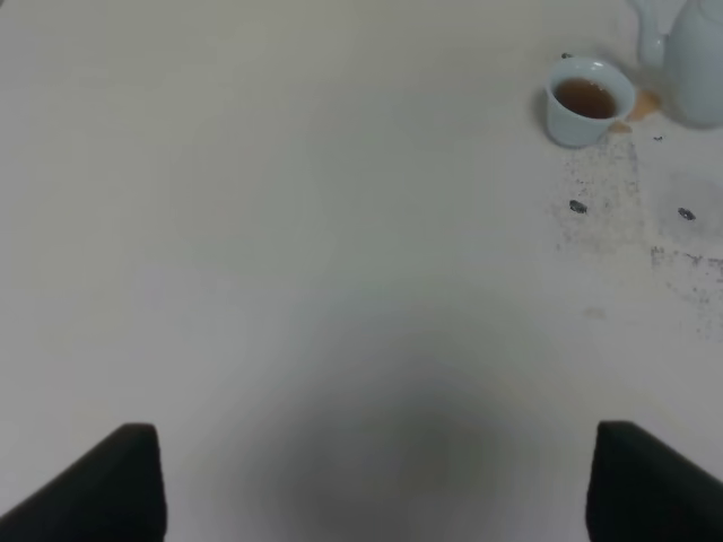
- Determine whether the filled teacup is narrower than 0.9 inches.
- No.
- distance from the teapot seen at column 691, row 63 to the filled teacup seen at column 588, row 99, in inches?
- 2.8 inches.
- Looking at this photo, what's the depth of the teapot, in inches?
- 18.3 inches.
